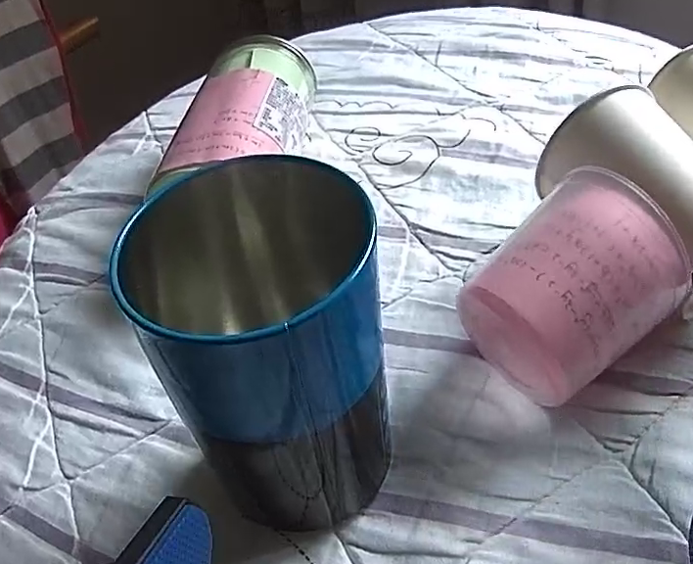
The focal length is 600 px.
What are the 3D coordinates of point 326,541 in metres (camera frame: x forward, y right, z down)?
(0.191, -0.009, 0.087)

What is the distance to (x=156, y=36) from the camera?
1.248 m

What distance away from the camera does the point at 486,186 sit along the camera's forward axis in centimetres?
30.0

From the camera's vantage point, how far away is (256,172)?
0.160 metres

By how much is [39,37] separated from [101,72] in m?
0.336

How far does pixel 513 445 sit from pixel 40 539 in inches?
7.52

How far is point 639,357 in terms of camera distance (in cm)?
21.4

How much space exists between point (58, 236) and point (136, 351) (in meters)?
0.124

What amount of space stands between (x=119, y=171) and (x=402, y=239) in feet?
0.669

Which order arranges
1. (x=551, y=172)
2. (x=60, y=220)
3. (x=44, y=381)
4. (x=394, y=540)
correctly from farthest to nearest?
(x=60, y=220), (x=44, y=381), (x=551, y=172), (x=394, y=540)

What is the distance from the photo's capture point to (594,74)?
36.7 cm

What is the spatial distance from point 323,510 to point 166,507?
0.087 metres

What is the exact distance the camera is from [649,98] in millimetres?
226

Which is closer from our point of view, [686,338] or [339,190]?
[339,190]

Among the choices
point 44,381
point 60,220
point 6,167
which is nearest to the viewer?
point 44,381

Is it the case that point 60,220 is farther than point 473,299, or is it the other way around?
point 60,220

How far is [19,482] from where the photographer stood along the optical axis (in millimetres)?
226

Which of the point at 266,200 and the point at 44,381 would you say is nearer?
the point at 266,200

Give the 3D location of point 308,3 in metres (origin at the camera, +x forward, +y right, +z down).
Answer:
(1.135, -0.093, -0.563)

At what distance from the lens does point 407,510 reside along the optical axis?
0.634ft

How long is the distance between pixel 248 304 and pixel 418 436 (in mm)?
86

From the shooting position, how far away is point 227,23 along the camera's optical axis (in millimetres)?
1360

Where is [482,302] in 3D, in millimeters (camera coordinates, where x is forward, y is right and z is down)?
(198, 45, 7)
